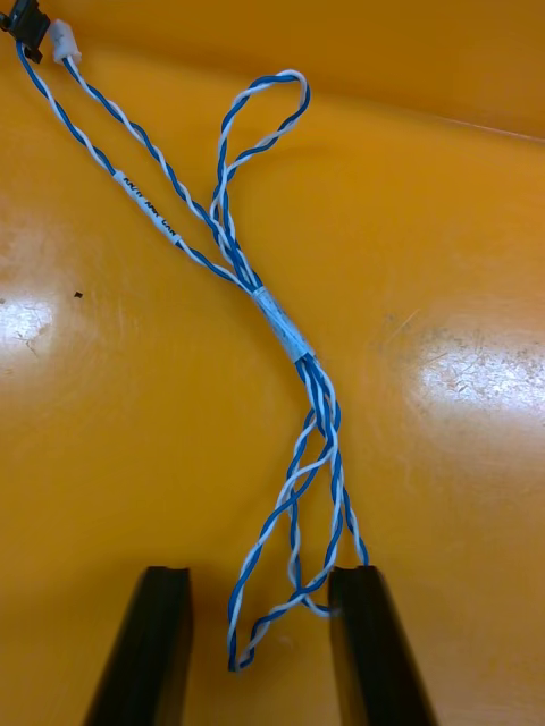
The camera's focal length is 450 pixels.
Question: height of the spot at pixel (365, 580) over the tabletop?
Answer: The spot at pixel (365, 580) is 2.0 cm above the tabletop.

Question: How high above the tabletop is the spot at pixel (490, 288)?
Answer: Relative to the tabletop, the height of the spot at pixel (490, 288) is 0.0 cm.

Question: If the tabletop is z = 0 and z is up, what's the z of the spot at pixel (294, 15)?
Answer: Measured up from the tabletop, the spot at pixel (294, 15) is at 1.5 cm.

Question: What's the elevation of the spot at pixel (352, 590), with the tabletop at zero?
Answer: The spot at pixel (352, 590) is 2.2 cm above the tabletop.

